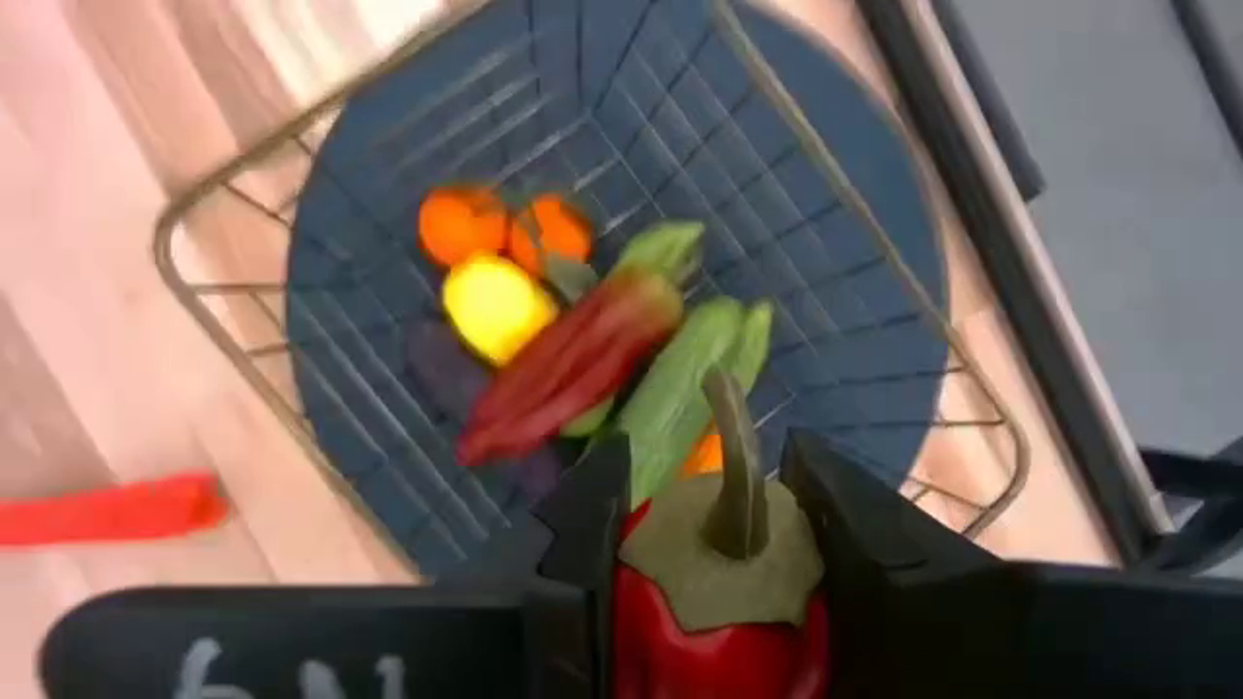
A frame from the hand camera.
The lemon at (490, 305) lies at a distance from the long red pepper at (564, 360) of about 4.5 cm.
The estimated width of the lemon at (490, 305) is 4.9 cm.
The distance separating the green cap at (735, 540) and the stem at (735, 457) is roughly 1.1 cm.
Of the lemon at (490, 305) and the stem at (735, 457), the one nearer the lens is the stem.
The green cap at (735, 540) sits 7.9 cm from the camera.
